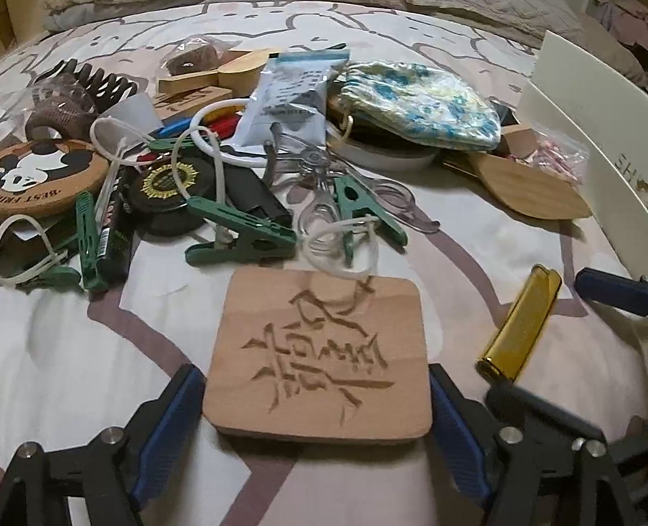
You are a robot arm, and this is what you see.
The spot at (344, 104) lies at roughly 18.4cm from the camera.
From where the picture was taken, the spot at (93, 256) is about 12.6cm away.
The picture puts the spot at (298, 18) at a depth of 44.2cm.
Of the spot at (219, 24) and the spot at (582, 222), the camera is closer to the spot at (582, 222).
The spot at (318, 89) has a depth from the camera of 19.0cm.
The depth of the spot at (339, 205) is 16.5cm.
As the crow flies, the spot at (93, 256) to the spot at (298, 18) is 52.6cm.
